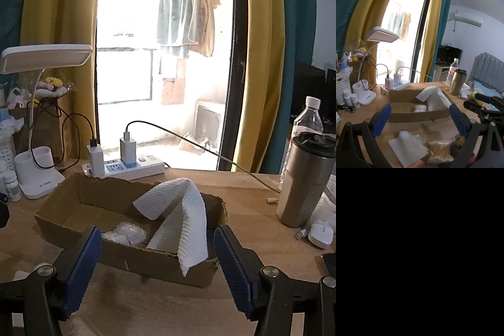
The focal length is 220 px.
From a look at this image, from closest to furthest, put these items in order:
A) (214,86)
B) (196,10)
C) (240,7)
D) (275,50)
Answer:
(275,50)
(240,7)
(196,10)
(214,86)

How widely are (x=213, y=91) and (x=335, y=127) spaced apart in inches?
42.68

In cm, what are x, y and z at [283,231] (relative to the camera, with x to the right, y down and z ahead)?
(21.2, 11.5, 34.2)

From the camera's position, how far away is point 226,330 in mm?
193

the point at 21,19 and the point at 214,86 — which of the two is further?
the point at 214,86

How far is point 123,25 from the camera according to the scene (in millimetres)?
1559

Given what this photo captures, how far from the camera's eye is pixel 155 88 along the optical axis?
2065 millimetres

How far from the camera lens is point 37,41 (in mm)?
439

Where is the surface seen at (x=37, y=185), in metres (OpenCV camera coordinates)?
(-0.282, 0.037, 0.409)

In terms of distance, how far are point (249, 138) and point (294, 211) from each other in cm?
69.7

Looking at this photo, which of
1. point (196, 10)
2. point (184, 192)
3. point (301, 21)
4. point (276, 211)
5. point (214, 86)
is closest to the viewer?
point (184, 192)

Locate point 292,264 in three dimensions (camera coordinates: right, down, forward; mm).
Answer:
(198, 150, 274)

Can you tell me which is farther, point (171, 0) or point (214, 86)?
point (214, 86)

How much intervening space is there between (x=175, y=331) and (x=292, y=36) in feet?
3.928

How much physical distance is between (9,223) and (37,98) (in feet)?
1.026

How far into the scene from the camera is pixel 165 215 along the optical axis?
34.7 cm

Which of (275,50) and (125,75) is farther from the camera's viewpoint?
(125,75)

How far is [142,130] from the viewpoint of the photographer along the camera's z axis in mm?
2220

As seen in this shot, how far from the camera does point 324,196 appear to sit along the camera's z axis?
35.8cm

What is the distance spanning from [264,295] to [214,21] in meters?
1.738

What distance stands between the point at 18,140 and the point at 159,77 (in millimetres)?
1754

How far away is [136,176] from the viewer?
1.599 ft

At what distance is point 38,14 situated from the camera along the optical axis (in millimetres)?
399
